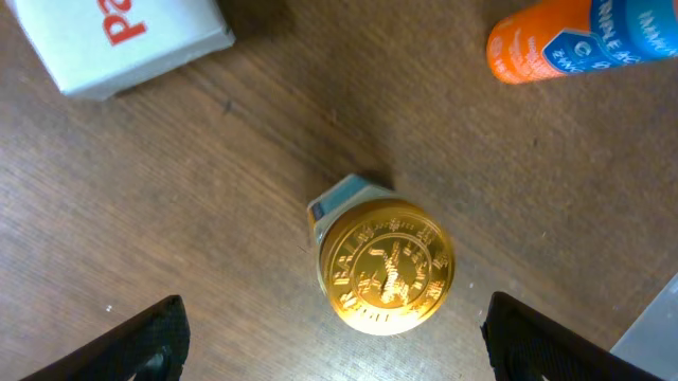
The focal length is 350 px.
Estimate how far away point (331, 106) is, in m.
0.14
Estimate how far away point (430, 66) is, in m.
0.14
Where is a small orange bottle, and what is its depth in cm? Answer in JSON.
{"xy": [568, 37], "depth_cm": 10.4}
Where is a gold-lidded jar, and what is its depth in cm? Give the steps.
Position in the image: (387, 253)
Endpoints: (325, 291), (431, 217)
Size in the image = √((431 - 325)² + (291 - 217)²) = 129 px
True size ≈ 3.6 cm
Depth = focal length × true size / size in the image = 350 × 3.6 / 129 = 9.8 cm
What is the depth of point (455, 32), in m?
0.14
